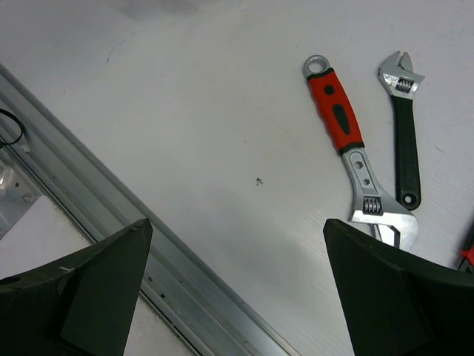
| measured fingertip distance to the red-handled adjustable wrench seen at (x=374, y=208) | 8.6 inches |
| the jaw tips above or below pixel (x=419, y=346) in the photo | above |
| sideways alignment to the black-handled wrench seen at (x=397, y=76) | right: 7.4 inches |
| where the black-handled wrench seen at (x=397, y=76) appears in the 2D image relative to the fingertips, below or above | above |
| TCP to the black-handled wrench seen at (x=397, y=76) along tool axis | 9.2 inches |
